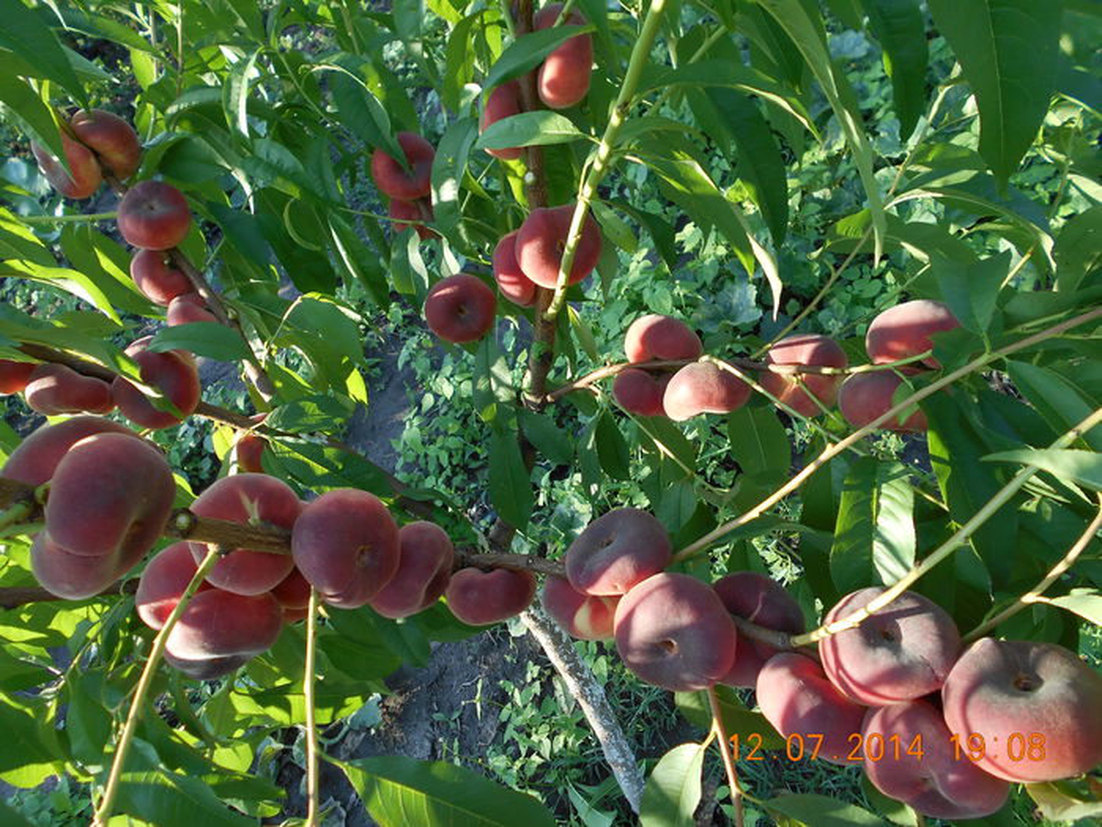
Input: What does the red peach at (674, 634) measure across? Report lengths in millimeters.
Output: roughly 59 mm
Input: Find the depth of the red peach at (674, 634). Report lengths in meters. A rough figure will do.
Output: roughly 0.57 m
